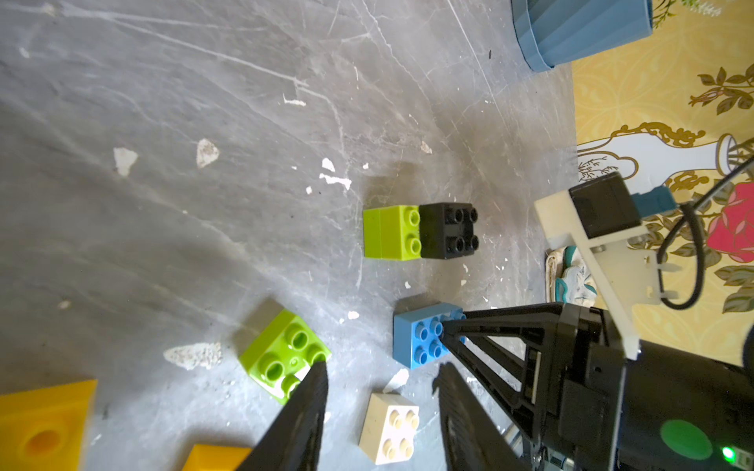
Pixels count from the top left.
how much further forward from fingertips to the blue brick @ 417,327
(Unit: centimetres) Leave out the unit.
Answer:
7.7
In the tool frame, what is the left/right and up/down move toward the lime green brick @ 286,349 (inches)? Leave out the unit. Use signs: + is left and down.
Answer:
(1.8, 0.8)
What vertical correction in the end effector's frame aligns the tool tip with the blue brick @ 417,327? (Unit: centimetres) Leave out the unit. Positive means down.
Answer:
5.7
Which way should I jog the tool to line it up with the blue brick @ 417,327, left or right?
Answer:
right
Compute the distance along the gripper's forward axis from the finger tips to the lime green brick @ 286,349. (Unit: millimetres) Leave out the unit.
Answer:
28
